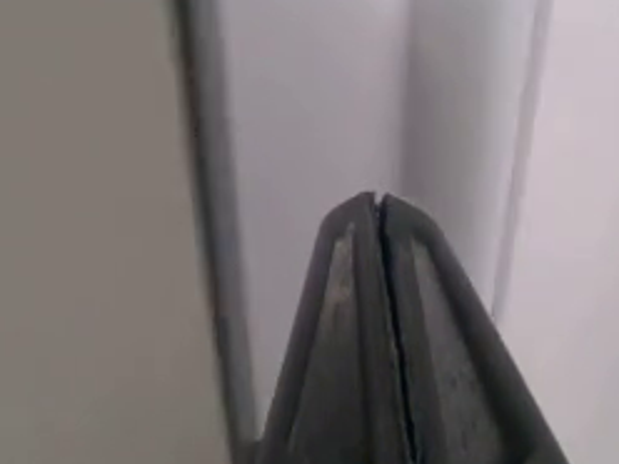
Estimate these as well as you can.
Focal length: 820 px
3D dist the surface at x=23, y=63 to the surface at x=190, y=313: 178 mm
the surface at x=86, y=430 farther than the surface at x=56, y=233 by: 91 mm
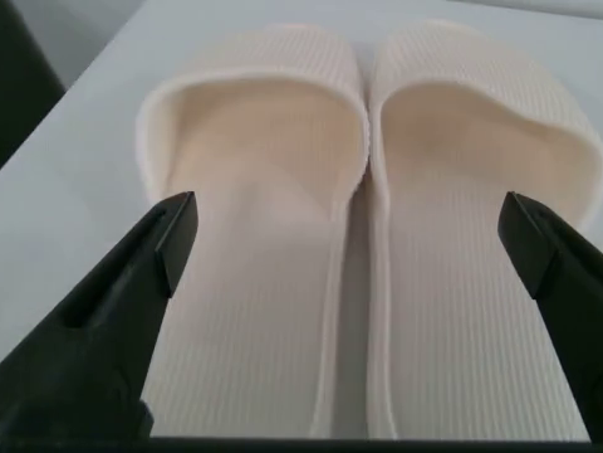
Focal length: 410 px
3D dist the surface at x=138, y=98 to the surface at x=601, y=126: 318 mm
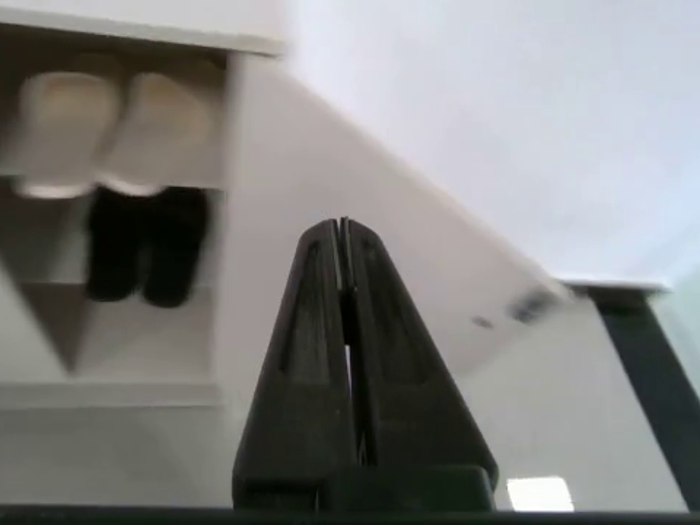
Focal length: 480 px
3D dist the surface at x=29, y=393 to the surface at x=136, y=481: 275 mm
